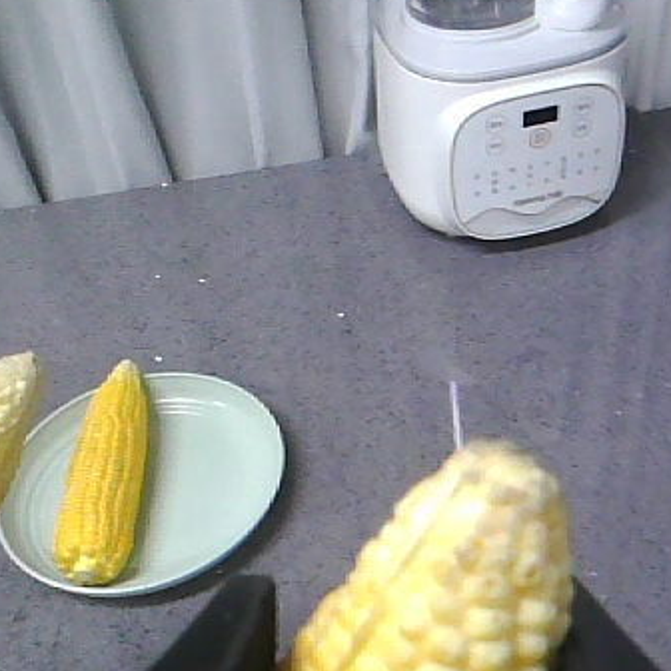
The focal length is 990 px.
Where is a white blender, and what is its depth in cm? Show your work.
Position in the image: (502, 94)
Edges: (376, 97), (626, 97)
Span in the image = 626 − 376 = 250 px
Real span ≈ 21.3 cm
Distance = focal length × real span ÷ span in the image = 990 × 21.3 ÷ 250 = 84.3 cm
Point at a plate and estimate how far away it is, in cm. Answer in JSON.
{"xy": [222, 480], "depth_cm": 69.2}
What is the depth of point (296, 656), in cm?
11.4
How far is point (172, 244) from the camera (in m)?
0.913
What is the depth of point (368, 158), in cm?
98.4
